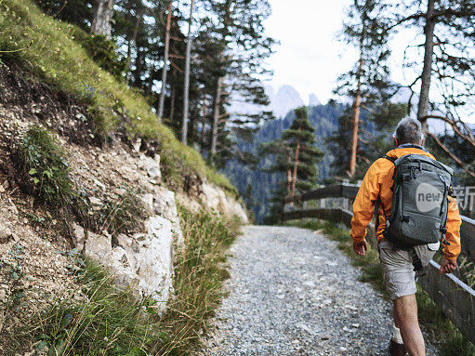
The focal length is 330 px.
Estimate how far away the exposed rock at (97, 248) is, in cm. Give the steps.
Opposite edges: (87, 231), (106, 266)
Physical size ≈ 37.2 cm
Size in pixels = √((106 − 87)² + (266 − 231)²) = 40 px
Distance = focal length × physical size / size in pixels = 330 × 37.2 / 40 = 306.9 cm
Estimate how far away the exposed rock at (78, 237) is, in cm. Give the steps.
Opposite edges: (78, 224), (80, 251)
Physical size ≈ 25.2 cm
Size in pixels = √((80 − 78)² + (251 − 224)²) = 27 px
Distance = focal length × physical size / size in pixels = 330 × 25.2 / 27 = 308.0 cm
